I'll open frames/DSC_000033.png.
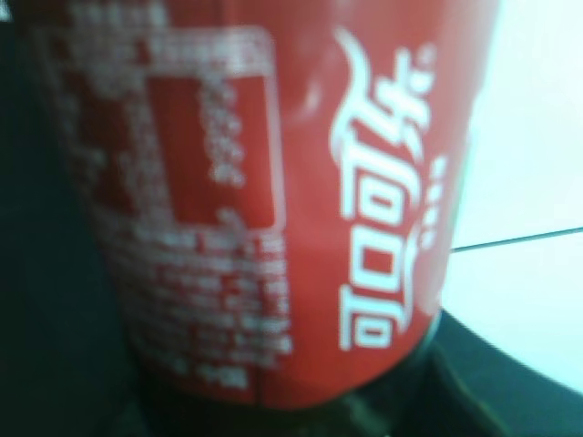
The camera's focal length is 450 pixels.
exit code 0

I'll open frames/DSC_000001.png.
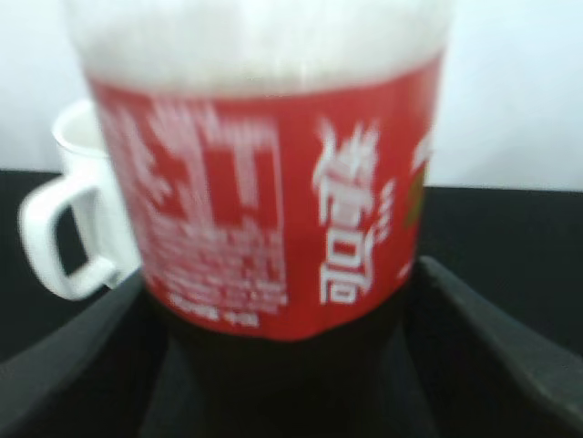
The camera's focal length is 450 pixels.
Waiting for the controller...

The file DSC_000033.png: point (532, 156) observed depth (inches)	12.7
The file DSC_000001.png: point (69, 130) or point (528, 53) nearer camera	point (69, 130)
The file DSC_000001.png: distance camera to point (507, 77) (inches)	10.3
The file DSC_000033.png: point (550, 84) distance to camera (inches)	11.8
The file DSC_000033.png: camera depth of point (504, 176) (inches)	13.1
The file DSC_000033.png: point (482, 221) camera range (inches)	13.8
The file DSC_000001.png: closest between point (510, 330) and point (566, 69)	point (510, 330)
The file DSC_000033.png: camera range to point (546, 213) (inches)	13.5
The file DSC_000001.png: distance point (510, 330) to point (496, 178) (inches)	9.4
